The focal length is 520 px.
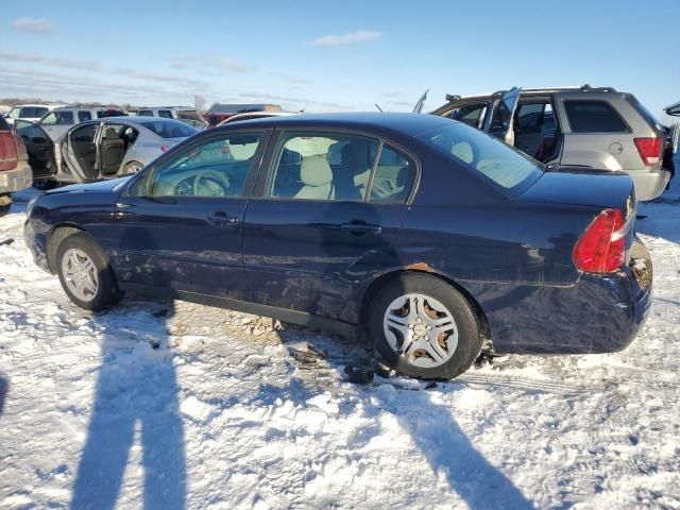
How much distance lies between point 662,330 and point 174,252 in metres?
3.52

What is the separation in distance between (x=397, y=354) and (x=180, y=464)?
137 centimetres

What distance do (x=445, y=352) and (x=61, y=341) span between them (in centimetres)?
269

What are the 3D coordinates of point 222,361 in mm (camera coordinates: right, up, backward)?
(-778, -708, -3447)

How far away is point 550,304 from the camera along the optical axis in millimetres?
2730

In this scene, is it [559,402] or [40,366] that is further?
[40,366]

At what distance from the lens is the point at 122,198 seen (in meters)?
3.99

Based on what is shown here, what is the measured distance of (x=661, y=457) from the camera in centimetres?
239

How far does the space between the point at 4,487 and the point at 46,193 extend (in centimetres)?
291

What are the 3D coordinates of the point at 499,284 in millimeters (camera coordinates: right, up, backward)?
(859, -157, -2793)

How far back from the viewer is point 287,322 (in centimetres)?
391

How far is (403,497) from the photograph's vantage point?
2209 mm

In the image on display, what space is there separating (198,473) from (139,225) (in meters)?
2.12

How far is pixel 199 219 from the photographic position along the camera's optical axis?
360cm

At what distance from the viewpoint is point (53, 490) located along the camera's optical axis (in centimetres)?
231

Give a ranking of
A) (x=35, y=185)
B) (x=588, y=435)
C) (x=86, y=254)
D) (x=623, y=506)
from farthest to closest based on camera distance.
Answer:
(x=35, y=185)
(x=86, y=254)
(x=588, y=435)
(x=623, y=506)

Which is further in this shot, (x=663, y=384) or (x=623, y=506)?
(x=663, y=384)

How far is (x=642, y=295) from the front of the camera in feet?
9.14

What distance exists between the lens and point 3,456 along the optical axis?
2.54 m

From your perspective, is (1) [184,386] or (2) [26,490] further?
(1) [184,386]

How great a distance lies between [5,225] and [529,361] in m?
7.29

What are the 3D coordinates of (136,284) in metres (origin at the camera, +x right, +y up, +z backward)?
(-1.60, -0.23, -4.09)

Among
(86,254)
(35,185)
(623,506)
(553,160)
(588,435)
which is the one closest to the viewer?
(623,506)
